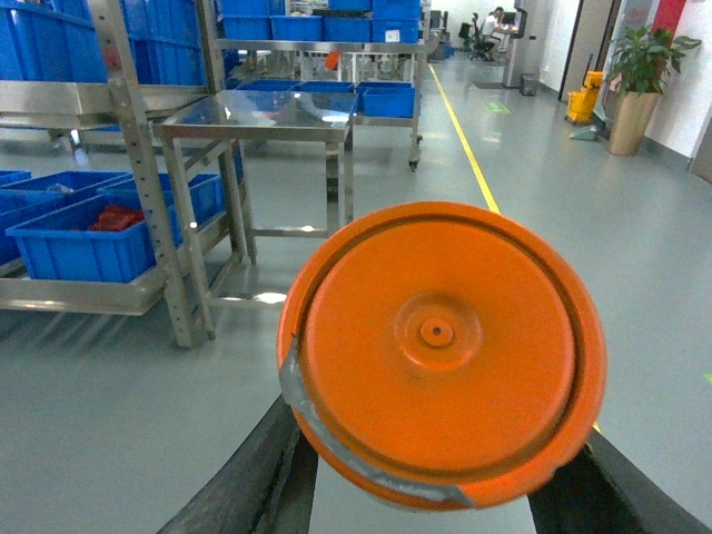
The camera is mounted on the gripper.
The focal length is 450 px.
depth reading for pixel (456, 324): 68 mm
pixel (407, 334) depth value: 68 mm
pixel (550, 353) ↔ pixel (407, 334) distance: 21 mm
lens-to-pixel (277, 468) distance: 72 mm
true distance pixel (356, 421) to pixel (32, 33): 1319 mm
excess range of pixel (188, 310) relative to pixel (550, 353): 1477 mm
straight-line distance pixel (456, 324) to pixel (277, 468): 37 mm
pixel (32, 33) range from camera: 999 mm
